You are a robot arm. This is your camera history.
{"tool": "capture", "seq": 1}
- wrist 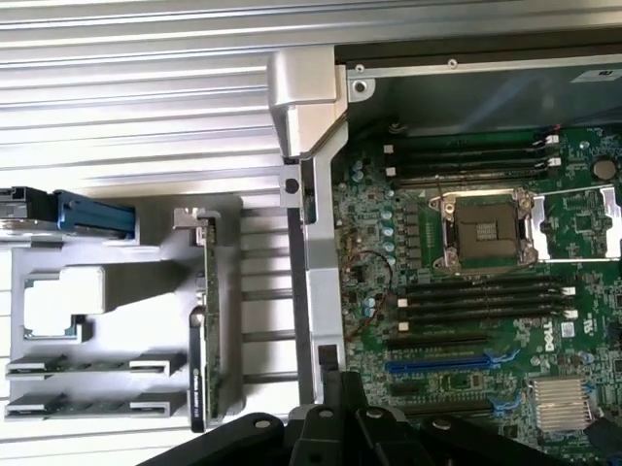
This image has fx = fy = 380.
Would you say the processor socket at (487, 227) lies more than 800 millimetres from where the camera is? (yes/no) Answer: No.
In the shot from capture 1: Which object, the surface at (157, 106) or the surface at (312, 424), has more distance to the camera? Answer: The surface at (157, 106).
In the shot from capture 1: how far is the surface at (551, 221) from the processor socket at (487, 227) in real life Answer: ~61 millimetres.
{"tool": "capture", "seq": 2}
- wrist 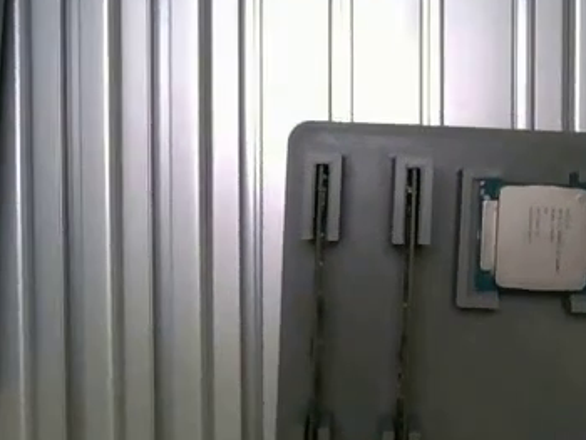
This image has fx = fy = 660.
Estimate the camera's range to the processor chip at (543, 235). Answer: ~259 millimetres.
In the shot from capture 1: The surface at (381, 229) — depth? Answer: ~352 millimetres.
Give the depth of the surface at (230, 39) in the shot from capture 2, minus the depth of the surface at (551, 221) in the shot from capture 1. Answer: -61 millimetres.
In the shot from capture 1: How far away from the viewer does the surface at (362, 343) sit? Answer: ~348 millimetres.
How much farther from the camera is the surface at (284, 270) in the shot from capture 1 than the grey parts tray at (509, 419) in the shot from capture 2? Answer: 94 millimetres.
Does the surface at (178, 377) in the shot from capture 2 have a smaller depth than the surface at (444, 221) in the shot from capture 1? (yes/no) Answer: Yes.
